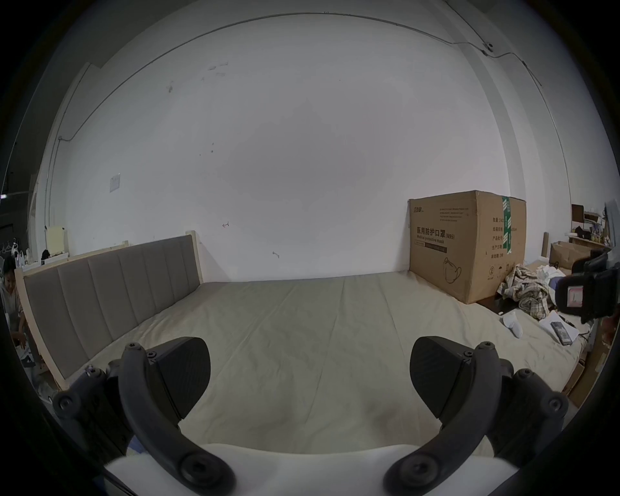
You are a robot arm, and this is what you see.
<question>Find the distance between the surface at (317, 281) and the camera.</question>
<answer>About 43.6 inches.</answer>
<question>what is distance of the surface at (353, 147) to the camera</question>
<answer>About 41.4 inches.</answer>
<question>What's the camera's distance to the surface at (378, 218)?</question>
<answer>About 44.8 inches.</answer>
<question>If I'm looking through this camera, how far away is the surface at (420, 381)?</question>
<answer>About 2.5 inches.</answer>
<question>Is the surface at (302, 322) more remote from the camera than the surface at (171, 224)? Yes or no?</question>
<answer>No.</answer>
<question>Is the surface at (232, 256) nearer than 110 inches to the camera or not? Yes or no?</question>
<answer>Yes.</answer>
